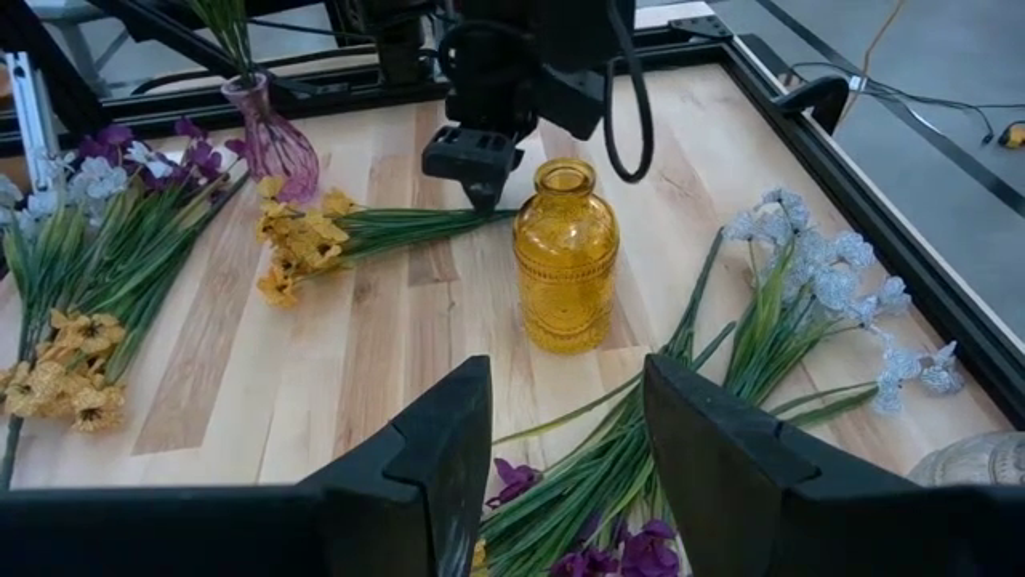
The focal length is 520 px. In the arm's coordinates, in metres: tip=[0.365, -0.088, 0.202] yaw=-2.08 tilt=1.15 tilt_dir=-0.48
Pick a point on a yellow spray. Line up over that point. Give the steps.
Yellow spray: pixel (346, 233)
Spot straight below the gripper: below the image
Error right in the image ≈ -0.167 m
Error up in the image ≈ 0.276 m
Image right, in the arm's axes = (cos(yaw), sin(yaw)) = (cos(-2.08), sin(-2.08)) = (-0.487, -0.873)
Image up, in the arm's axes = (-sin(yaw), cos(yaw)) = (0.873, -0.487)
Move = error right * image right + error up * image up = -0.167 * (-0.487, -0.873) + 0.276 * (0.873, -0.487) = (0.322, 0.011) m
Target = tip + move = (0.365, -0.088) + (0.322, 0.011) = (0.687, -0.077) m
Distance to move = sqrt(0.322^2 + 0.011^2) = 0.322 m
Lined up before moving (within 0.02 m)? 0.322 >= 0.02, so no
